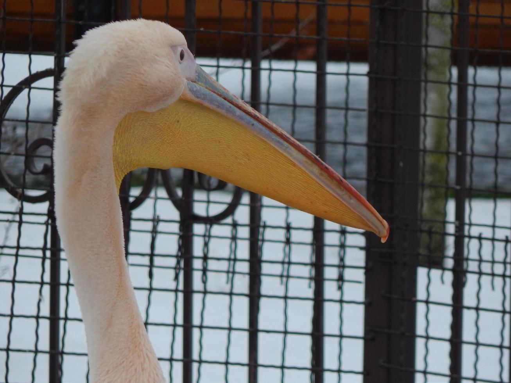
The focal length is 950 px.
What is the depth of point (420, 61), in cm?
160.2
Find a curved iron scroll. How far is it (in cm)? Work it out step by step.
Pixel: (206, 187)
Edge pixels: (163, 184), (237, 206)
Size in pixels = sqrt((237 - 163)^2 + (206 - 184)^2) = 77 px
True size ≈ 13.0 cm
Depth = focal length * true size / size in pixels = 950 * 13.0 / 77 = 160.4 cm
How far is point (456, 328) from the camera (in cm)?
161.0
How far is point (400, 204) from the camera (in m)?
1.602
